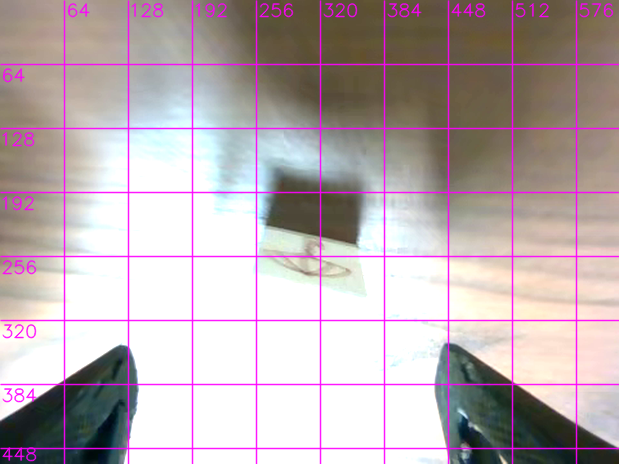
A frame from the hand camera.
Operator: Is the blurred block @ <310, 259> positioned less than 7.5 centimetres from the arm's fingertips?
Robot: Yes
